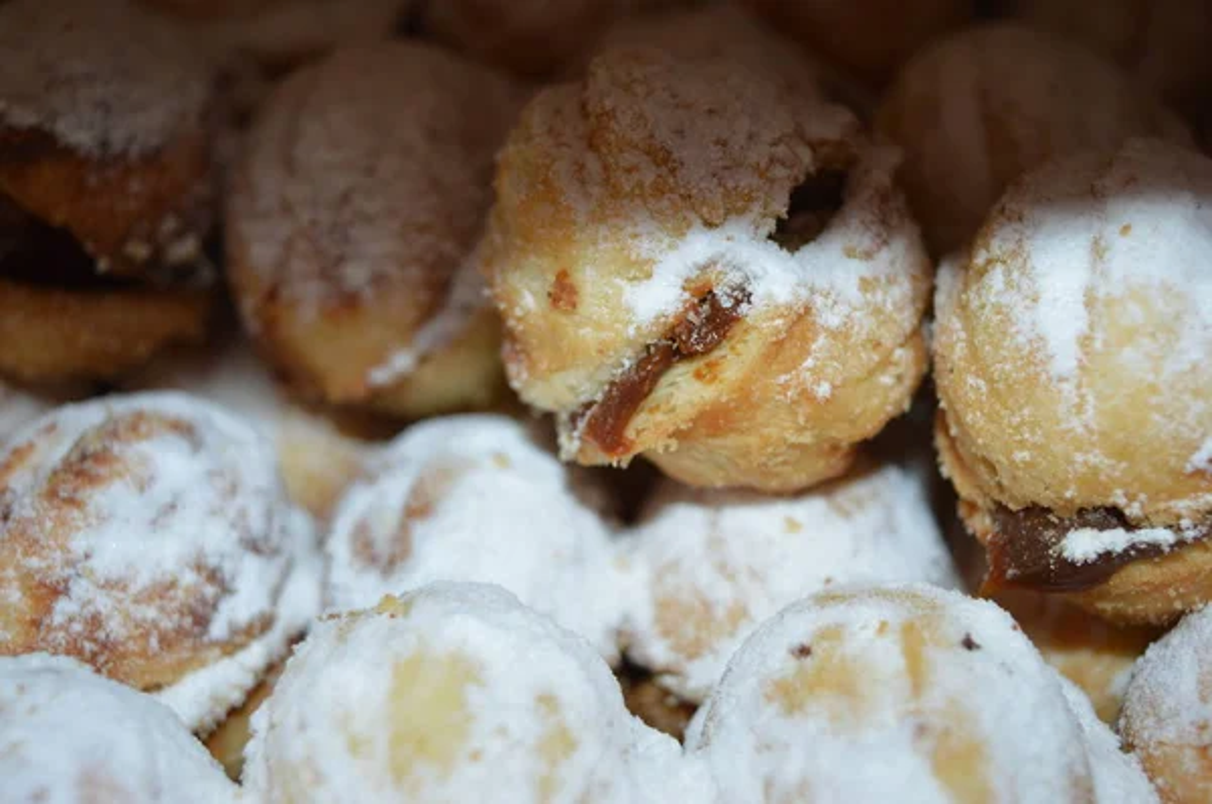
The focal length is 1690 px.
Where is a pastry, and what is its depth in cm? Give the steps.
Location: (705, 271)
Endpoints: (524, 114), (879, 425)
Span in pixels = sqrt((879 - 524)**2 + (425 - 114)**2) = 472 px
Real span ~ 4.2 cm
Depth = focal length * real span / span in pixels = 1690 * 4.2 / 472 = 15.0 cm
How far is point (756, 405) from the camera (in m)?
0.150
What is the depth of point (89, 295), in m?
0.178
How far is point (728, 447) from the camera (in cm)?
15.4
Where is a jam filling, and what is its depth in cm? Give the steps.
Location: (655, 366)
Endpoints: (586, 439), (744, 291)
Span in pixels = sqrt((744 - 586)**2 + (439 - 291)**2) = 216 px
Real span ~ 1.9 cm
Depth = focal length * real span / span in pixels = 1690 * 1.9 / 216 = 14.9 cm
